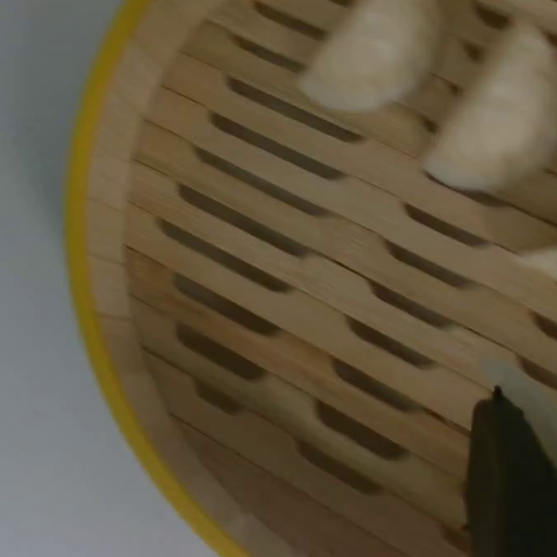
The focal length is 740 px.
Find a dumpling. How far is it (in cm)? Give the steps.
Pixel: (374, 61)
Edge pixels: (348, 16), (423, 76)
Size in the image = sqrt((423 - 348)^2 + (76 - 16)^2) = 96 px
Real size ≈ 3.0 cm
Depth = focal length * real size / size in the image = 740 * 3.0 / 96 = 23.1 cm
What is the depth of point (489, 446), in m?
0.10
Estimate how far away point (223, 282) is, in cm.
25.1
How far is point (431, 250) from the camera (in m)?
0.24
